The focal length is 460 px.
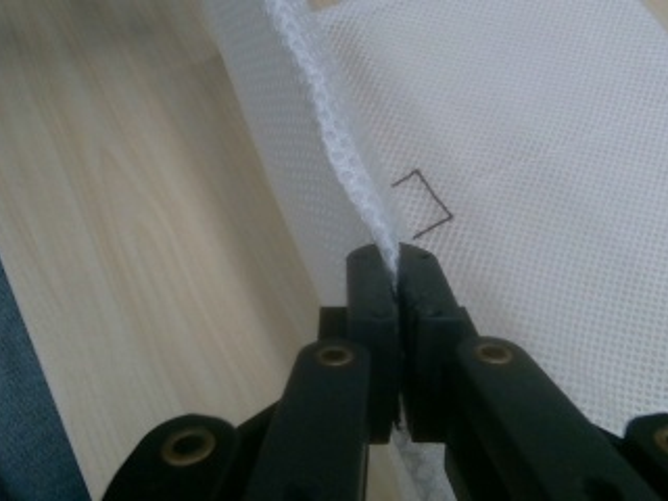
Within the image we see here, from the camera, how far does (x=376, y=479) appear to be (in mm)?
190

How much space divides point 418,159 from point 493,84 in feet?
0.229

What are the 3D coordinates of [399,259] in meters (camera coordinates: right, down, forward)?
(0.014, 0.002, 0.100)

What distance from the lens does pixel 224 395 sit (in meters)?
0.211

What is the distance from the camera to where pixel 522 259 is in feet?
0.750

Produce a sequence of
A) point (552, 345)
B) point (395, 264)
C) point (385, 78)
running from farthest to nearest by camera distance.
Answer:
point (385, 78), point (552, 345), point (395, 264)

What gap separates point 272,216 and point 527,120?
155 mm

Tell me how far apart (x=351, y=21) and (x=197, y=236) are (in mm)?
163

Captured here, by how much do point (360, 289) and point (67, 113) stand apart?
0.814 ft

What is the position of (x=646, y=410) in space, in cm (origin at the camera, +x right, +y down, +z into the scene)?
(14.3, 7.3, 20.3)

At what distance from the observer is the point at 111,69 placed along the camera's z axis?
0.269 m

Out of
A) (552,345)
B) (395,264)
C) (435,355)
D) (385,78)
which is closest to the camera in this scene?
(435,355)

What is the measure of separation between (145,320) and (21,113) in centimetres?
14.5

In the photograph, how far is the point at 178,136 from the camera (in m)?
0.255

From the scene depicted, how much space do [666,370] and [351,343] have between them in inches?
8.34

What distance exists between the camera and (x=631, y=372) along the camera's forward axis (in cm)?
20.9

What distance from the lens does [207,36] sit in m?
0.277

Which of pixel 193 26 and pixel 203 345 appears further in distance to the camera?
pixel 193 26

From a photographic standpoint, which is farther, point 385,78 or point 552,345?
point 385,78

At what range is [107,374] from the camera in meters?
0.214

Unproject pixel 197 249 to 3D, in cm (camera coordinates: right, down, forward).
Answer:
(-7.0, -0.1, 23.4)

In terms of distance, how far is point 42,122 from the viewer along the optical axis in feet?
0.848

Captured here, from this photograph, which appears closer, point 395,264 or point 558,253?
point 395,264
